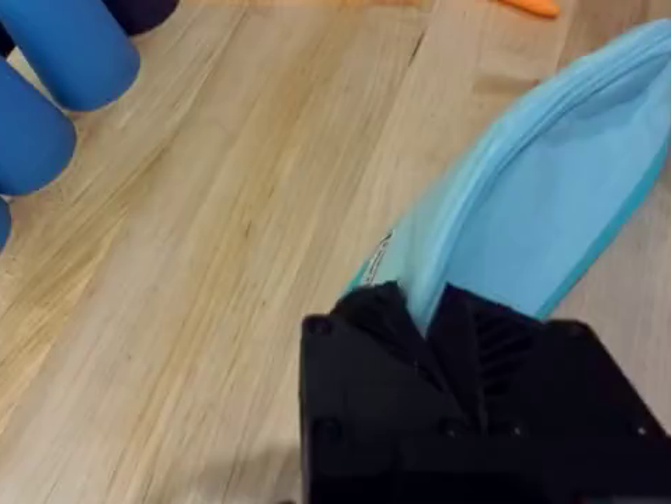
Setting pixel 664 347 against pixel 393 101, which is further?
pixel 393 101

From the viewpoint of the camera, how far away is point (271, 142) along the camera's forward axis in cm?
33.8

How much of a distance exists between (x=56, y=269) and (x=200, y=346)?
114 millimetres

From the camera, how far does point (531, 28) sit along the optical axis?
0.36 m

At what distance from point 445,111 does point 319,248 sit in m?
0.12

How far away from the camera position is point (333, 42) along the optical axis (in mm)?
369

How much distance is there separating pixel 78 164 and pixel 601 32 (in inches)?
14.29

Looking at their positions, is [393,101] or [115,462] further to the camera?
[393,101]

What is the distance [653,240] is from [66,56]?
0.37 metres

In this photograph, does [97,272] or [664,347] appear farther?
[97,272]

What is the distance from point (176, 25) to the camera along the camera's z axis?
0.39 meters

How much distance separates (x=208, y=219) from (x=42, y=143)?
0.13 m

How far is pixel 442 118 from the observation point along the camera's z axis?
0.33 metres

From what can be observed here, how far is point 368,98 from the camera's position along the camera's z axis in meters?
0.34

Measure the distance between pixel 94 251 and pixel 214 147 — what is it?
4.09 inches

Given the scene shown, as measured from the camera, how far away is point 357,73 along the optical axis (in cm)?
35.5

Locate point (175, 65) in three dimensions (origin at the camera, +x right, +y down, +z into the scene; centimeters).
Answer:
(-12.1, -14.0, 37.6)

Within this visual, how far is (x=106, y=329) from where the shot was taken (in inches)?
11.46

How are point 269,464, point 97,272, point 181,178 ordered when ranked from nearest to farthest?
point 269,464 → point 97,272 → point 181,178

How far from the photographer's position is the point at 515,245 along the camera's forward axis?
0.21 metres

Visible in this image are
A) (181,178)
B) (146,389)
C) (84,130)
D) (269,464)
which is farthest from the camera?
(84,130)

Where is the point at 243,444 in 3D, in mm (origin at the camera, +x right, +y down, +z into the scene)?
(-47, 99, 259)

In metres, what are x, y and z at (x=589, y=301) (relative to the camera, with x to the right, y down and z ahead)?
(0.131, 0.026, 0.276)
